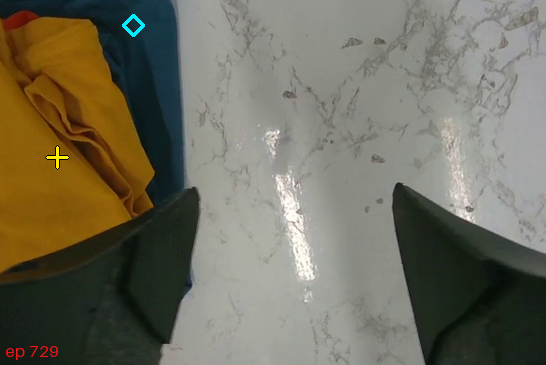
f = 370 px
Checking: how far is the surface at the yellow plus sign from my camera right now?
21.9 centimeters from the camera.

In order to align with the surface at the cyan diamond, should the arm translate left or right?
Left, judging by the image.

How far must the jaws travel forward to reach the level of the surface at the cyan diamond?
16.3 centimeters from the fingertips.

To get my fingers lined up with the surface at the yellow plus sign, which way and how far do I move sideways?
Maybe 14.2 centimeters to the left.

